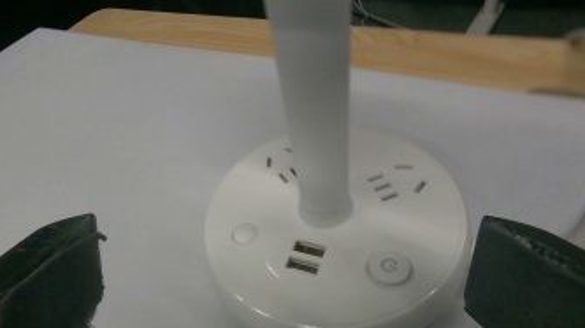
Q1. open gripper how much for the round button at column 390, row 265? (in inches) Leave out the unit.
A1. 0.6

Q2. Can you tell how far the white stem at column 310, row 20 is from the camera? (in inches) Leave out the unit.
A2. 4.0

